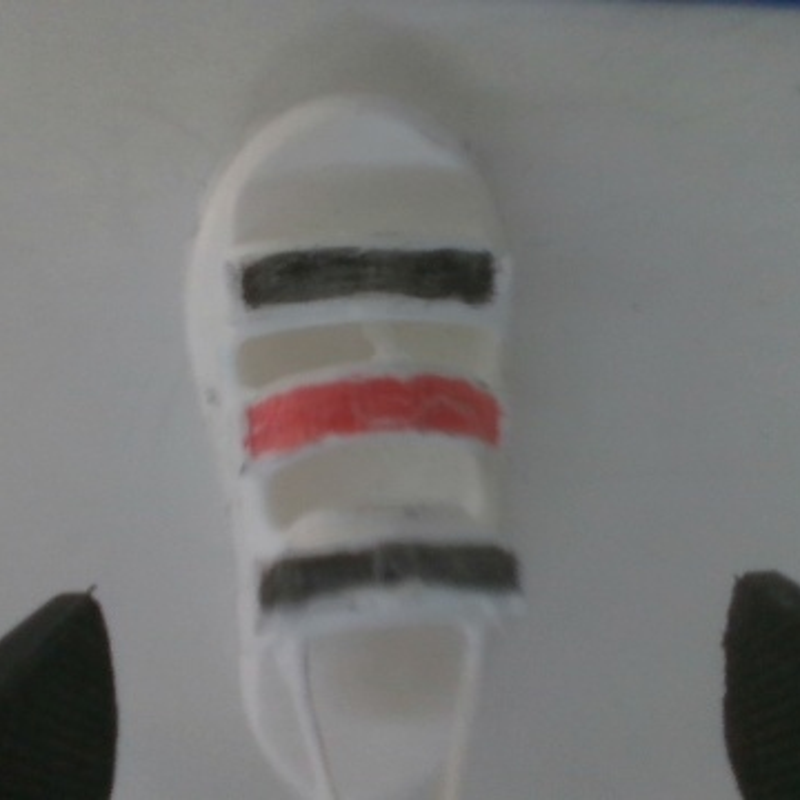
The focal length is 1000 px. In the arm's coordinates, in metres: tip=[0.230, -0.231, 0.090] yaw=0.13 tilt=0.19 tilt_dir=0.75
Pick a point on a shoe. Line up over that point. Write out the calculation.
Shoe: at (367, 445)
Where the gripper would land: (388, 546)
Error right in the picture ≈ -0.002 m
Error up in the picture ≈ 0.013 m
Picture right, in the arm's axes = (cos(yaw), sin(yaw)) = (cos(0.13), sin(0.13)) = (0.992, 0.130)
Picture up, in the arm's axes = (-sin(yaw), cos(yaw)) = (-0.130, 0.992)
Move = error right × picture right + error up × picture up = -0.002 × (0.992, 0.130) + 0.013 × (-0.130, 0.992) = (-0.004, 0.013) m
Goal = tip + move = (0.230, -0.231) + (-0.004, 0.013) = (0.226, -0.218) m
Length of the move = √((-0.004)² + 0.013²) = 0.014 m
Lined up before the move (within 0.02 m)? 0.014 < 0.02, so yes
